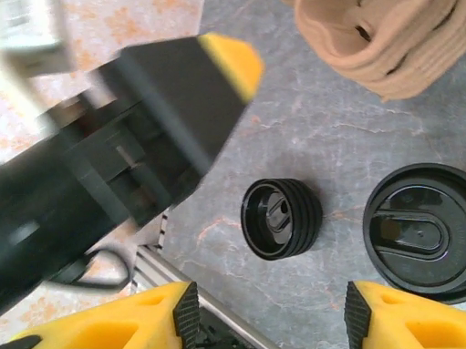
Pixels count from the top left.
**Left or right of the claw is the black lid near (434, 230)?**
Right!

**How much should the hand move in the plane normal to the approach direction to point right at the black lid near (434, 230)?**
99 mm to the right / 57 mm down

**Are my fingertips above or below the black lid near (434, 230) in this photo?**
Below

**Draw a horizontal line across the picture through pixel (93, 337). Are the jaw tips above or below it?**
Above

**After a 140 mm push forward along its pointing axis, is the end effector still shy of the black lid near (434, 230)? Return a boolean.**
false

